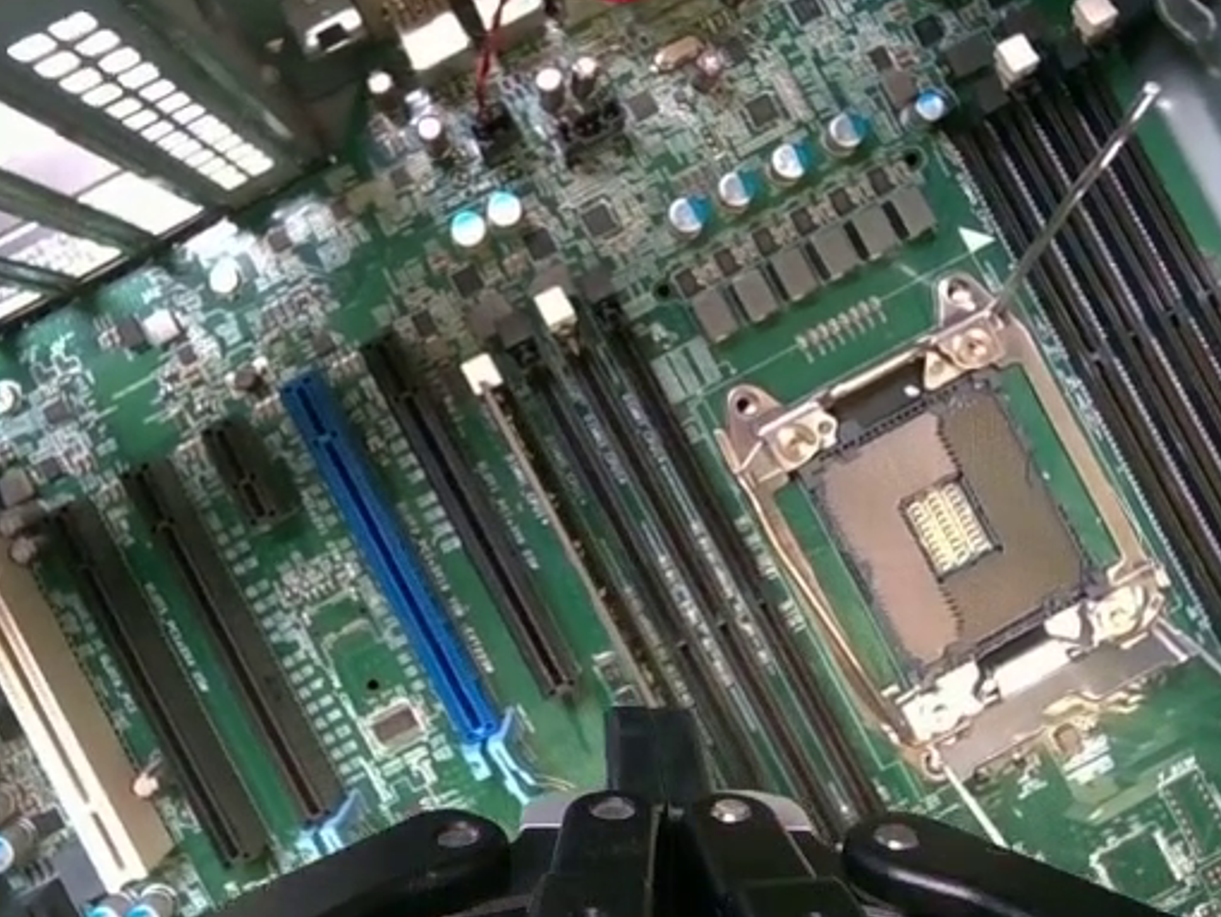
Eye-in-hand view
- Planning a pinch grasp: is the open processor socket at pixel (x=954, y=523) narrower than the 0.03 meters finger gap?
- No.
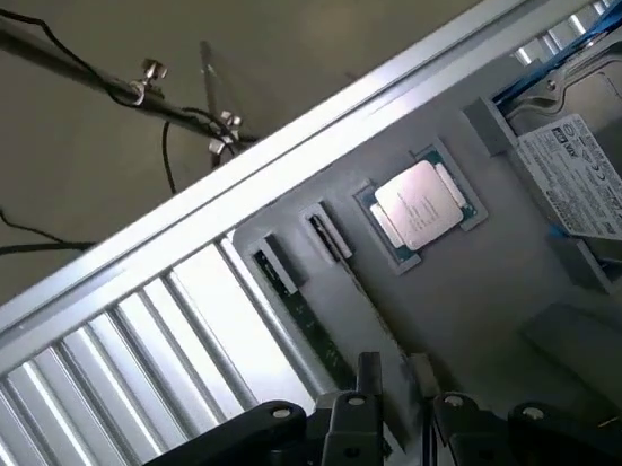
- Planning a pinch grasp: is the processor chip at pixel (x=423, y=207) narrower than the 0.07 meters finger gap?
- Yes.
